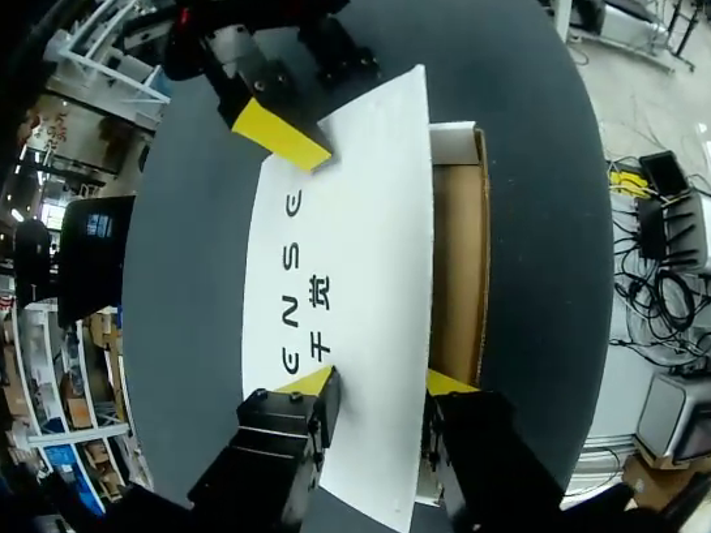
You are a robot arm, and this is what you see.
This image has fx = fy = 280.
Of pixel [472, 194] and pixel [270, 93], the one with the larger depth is pixel [472, 194].
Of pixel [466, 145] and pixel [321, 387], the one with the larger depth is pixel [466, 145].
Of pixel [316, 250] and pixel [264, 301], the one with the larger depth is pixel [264, 301].
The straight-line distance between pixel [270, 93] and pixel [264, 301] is 0.11 m.
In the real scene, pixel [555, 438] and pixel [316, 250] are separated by 0.18 m, point to point.
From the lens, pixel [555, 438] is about 0.11 m away.
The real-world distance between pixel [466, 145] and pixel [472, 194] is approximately 0.03 m.
